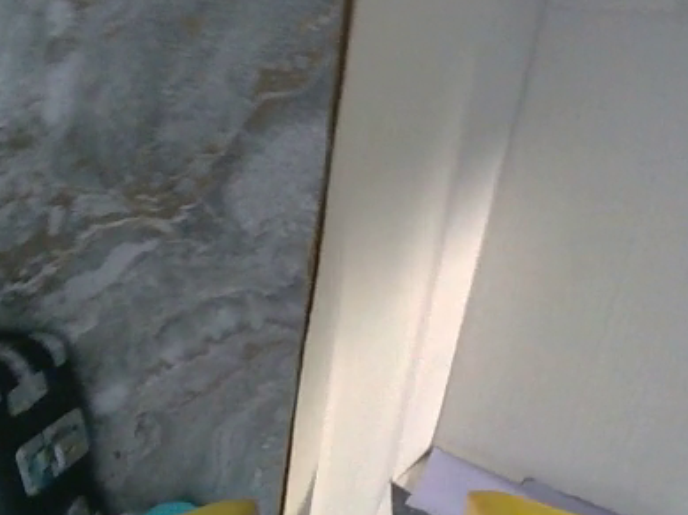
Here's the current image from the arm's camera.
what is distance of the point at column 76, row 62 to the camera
The depth is 0.299 m.
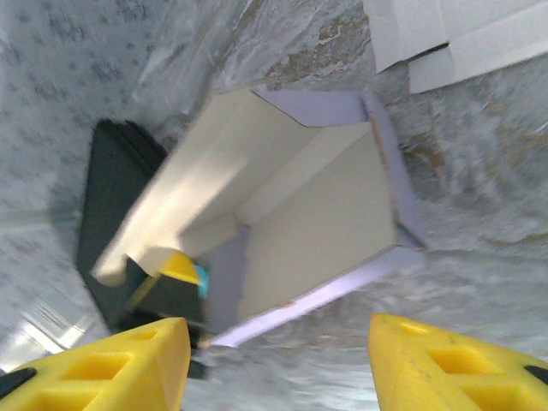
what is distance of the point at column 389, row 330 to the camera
The depth is 0.079 m.
